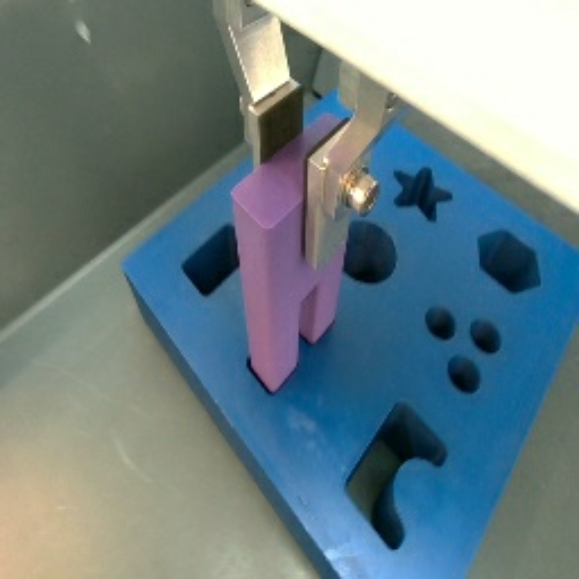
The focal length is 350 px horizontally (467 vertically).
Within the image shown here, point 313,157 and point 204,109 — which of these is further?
point 204,109

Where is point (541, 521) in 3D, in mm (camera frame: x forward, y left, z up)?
(211, -156, -105)

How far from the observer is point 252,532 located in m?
0.207

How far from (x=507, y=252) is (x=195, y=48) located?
0.277 m

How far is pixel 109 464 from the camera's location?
0.222 meters

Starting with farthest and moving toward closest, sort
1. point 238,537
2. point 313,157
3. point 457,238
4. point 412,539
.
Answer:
point 457,238 → point 238,537 → point 412,539 → point 313,157

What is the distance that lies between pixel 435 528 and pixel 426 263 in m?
0.122

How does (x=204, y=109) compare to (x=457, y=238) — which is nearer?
(x=457, y=238)

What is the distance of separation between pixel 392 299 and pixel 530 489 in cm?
12.5

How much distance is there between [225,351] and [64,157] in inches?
6.74

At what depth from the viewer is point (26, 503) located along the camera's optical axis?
211mm

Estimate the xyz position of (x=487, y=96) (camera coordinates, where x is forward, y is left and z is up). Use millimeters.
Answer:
(60, -35, 25)

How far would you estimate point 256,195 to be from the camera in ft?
0.423

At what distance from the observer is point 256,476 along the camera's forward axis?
19.9 cm

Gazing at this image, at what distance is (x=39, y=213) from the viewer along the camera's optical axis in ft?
0.843

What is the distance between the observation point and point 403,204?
28.2cm

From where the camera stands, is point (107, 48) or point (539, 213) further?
point (539, 213)

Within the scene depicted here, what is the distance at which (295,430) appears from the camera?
0.183m

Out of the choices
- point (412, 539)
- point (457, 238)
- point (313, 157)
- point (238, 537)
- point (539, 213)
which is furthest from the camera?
point (539, 213)

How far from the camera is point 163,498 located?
0.214m

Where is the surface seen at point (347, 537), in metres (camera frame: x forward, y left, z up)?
(0.162, -0.030, -0.086)

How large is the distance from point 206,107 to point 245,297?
0.214 meters

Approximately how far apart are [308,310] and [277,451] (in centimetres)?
5.7
